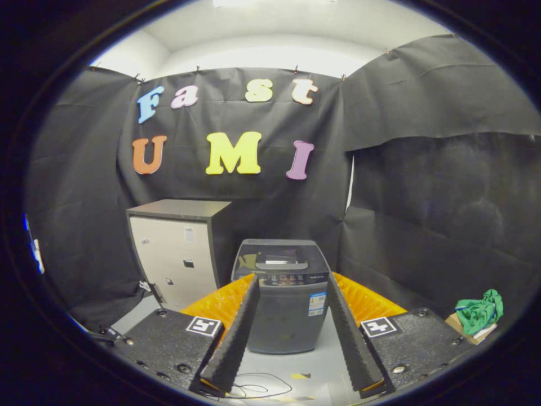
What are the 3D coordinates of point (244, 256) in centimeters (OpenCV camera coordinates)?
(-12.1, 27.0, 76.6)

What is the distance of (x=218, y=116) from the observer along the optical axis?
1.06 metres

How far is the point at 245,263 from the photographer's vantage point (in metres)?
0.73

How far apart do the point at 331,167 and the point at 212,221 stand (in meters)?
0.89

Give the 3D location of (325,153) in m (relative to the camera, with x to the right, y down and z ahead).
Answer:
(0.367, -0.395, 1.160)

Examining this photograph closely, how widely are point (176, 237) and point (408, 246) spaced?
970 mm

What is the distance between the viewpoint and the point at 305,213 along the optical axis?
1.24 meters

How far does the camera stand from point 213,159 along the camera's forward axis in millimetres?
1109

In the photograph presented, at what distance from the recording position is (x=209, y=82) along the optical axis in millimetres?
988

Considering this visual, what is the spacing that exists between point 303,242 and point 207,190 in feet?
2.37

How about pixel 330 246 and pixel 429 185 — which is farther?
pixel 330 246

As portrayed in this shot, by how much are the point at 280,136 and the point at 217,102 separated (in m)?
0.54

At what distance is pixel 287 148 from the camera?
114.5cm

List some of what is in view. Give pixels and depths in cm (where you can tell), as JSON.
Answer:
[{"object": "cardboard box", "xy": [460, 328]}, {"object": "clothes", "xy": [479, 312]}, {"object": "pale floor", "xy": [320, 369]}, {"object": "washing machine", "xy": [284, 296], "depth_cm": 50.7}, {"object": "thin cable", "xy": [261, 389]}, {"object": "cabinet", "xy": [174, 256], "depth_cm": 58.9}]

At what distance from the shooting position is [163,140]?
3.429 feet

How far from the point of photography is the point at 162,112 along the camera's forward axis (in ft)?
3.26

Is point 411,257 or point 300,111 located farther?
point 300,111

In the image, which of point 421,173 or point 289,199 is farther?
point 289,199
